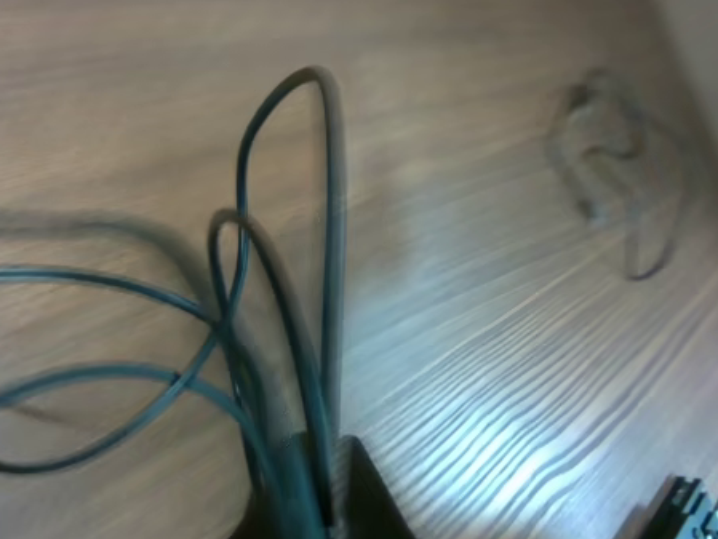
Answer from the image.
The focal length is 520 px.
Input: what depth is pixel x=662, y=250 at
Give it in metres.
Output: 0.570 m, roughly.
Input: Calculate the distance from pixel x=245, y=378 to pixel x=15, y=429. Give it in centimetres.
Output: Approximately 10.6 cm.
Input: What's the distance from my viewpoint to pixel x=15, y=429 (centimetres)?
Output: 21.0 cm.
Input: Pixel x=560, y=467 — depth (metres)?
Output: The depth is 0.404 m.
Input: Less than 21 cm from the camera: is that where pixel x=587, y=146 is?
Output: Nope
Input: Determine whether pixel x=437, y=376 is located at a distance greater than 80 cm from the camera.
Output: Nope
